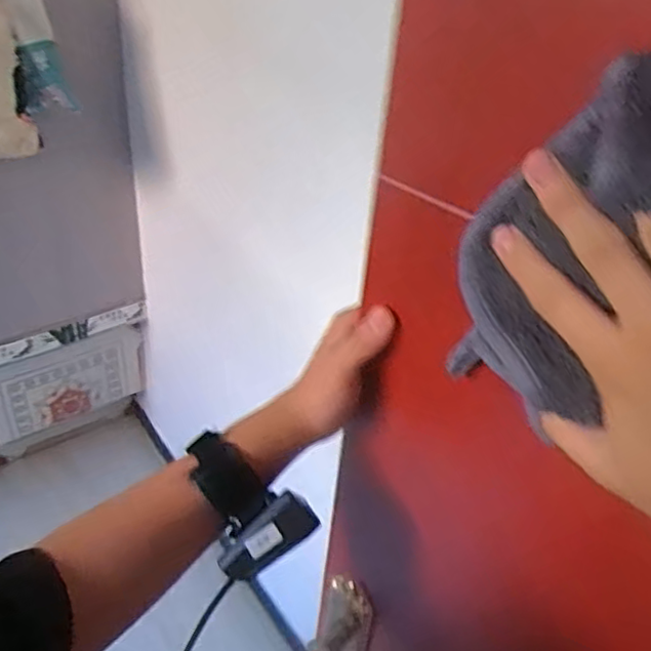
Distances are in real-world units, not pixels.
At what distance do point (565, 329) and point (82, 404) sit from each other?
1.618 metres

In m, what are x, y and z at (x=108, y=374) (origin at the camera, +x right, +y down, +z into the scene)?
(-0.587, 0.133, 1.726)

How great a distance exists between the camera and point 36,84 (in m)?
1.091

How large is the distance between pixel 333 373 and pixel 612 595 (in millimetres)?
365

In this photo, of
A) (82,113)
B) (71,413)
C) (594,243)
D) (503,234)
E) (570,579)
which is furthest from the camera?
(71,413)

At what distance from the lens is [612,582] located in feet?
2.018

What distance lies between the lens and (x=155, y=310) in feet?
5.744

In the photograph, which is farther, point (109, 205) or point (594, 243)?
point (109, 205)

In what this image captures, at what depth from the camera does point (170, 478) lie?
0.447 meters

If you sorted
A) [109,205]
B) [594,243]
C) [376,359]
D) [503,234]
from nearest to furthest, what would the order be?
1. [594,243]
2. [503,234]
3. [376,359]
4. [109,205]

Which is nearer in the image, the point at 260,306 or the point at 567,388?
the point at 567,388

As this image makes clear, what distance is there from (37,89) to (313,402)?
37.22 inches

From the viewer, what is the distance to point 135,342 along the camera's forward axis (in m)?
1.733

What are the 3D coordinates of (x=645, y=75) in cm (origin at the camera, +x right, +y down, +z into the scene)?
(11.7, -9.2, 24.3)

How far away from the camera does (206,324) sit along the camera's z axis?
1.789 meters

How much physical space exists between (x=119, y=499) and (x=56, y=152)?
99.3cm

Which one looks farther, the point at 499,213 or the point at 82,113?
the point at 82,113

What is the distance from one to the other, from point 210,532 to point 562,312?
0.285 metres

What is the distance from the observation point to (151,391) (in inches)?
71.32

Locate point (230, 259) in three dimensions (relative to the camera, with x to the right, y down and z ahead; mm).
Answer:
(-259, -178, 1734)

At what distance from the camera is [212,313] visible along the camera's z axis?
1.779 meters

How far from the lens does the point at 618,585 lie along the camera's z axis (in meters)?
0.613

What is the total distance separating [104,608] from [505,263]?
335 mm
